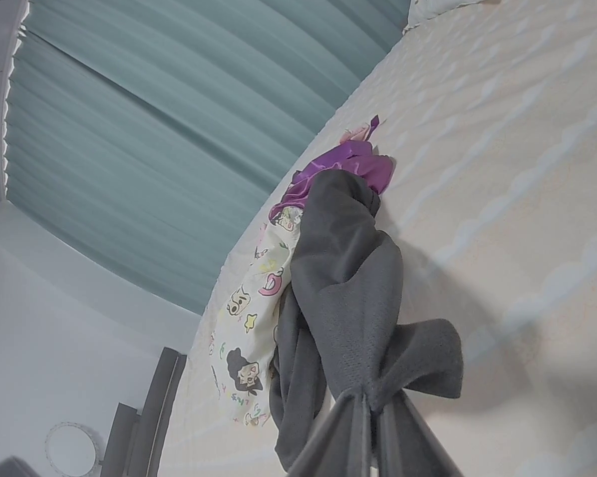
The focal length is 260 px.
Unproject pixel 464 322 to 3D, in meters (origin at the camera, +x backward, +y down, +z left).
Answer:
(-0.131, 0.051, -0.099)

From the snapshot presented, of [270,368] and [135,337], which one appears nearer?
[270,368]

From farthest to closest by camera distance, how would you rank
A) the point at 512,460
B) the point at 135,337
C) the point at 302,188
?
the point at 135,337 → the point at 302,188 → the point at 512,460

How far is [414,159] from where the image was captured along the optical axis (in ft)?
0.940

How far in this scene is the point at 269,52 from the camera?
50.23 inches

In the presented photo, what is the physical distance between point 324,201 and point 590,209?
232 mm

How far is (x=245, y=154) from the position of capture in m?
1.642

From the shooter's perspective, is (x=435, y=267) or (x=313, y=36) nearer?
(x=435, y=267)

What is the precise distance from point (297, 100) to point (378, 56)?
1.688 feet

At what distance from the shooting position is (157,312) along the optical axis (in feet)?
8.138

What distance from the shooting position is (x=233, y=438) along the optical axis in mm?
346

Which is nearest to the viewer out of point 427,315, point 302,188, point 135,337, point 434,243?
point 427,315

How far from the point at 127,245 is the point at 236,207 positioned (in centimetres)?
118.1

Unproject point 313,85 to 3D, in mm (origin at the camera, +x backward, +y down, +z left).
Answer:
(-1359, -854, -51)

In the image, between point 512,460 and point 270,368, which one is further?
point 270,368

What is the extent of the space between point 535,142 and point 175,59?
70.01 inches

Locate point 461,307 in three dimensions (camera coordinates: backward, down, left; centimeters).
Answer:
(-13.9, 4.4, -10.2)

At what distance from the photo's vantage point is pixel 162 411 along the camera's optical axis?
75.58 inches

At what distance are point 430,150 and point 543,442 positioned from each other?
287mm

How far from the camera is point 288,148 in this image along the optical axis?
5.225 ft

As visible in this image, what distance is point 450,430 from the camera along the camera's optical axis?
0.104m

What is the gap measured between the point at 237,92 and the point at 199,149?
1.433 ft

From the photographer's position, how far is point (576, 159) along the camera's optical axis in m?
0.102
